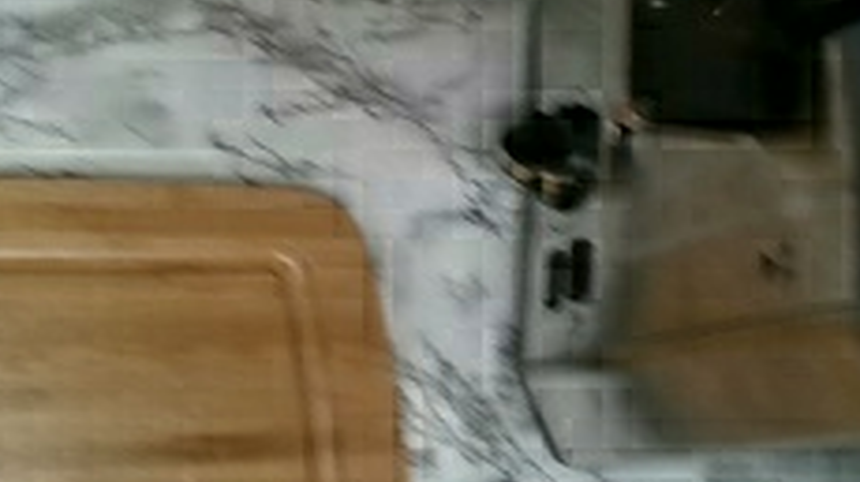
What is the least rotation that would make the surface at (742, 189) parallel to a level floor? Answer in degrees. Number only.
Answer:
88
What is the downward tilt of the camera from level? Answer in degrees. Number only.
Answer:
71
